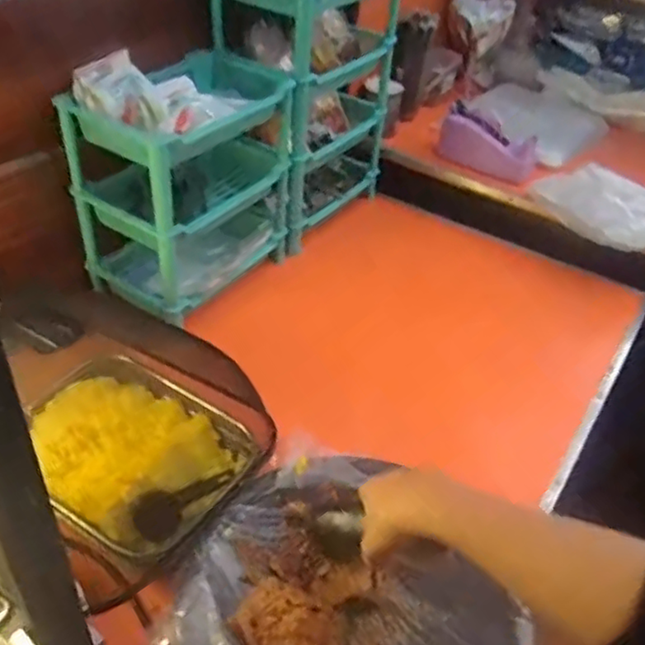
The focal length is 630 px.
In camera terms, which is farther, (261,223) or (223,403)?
(261,223)

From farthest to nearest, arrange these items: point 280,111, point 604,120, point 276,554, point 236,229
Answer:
1. point 604,120
2. point 236,229
3. point 280,111
4. point 276,554

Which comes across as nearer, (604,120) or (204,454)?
(204,454)

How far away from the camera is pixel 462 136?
1.323 meters

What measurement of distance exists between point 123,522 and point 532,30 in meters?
1.523

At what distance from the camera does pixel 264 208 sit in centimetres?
120.8

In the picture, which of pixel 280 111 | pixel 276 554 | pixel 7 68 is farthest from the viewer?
pixel 280 111

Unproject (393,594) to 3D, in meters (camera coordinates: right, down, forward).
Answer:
(0.075, 0.284, 0.663)

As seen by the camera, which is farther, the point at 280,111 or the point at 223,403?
the point at 280,111

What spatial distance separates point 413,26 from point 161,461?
1064 mm

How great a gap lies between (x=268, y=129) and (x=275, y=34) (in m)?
0.154

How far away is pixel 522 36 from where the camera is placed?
1630 millimetres

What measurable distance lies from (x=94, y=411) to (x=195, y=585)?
28.8 cm

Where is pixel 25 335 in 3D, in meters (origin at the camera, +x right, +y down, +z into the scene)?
(-0.341, 0.015, 0.727)

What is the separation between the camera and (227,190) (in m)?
1.106

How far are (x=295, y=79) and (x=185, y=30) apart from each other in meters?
0.208

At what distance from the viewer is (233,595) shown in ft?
2.152

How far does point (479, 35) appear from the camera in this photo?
1.636 meters

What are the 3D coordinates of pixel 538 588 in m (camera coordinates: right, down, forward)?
(0.145, 0.179, 0.425)

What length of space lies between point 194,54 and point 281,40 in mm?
146

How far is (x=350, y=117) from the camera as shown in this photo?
1329 millimetres

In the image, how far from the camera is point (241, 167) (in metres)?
1.116

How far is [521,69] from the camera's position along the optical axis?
1.687m
